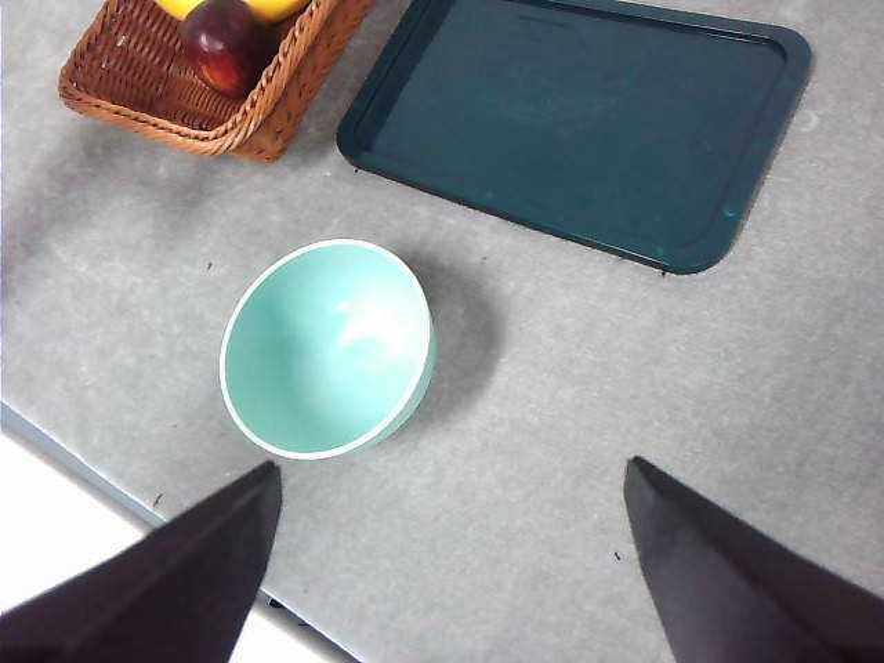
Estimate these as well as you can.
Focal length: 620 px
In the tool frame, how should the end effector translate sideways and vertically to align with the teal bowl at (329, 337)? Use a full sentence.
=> Aligning the claw with the teal bowl at (329, 337) in the end effector's frame takes 76 millimetres to the left and 71 millimetres down.
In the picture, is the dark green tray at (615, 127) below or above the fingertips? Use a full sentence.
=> The dark green tray at (615, 127) appears above the fingertips in the picture.
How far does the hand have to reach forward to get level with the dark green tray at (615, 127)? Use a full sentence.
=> The along-axis distance from the fingertips to the dark green tray works out to 293 millimetres.
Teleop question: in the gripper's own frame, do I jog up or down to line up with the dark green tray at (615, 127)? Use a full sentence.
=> To aim directly at the dark green tray at (615, 127), the end effector must shift, in its own frame, up.
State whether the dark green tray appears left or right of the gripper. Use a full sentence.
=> The dark green tray is positioned to the gripper's right.
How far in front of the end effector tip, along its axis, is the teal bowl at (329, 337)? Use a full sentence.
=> Measured along the approach axis, the fingertips are short of the teal bowl by 251 millimetres.
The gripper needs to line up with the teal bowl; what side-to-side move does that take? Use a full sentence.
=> The sideways correction needed to align the end effector with the teal bowl is 76 millimetres to the left.
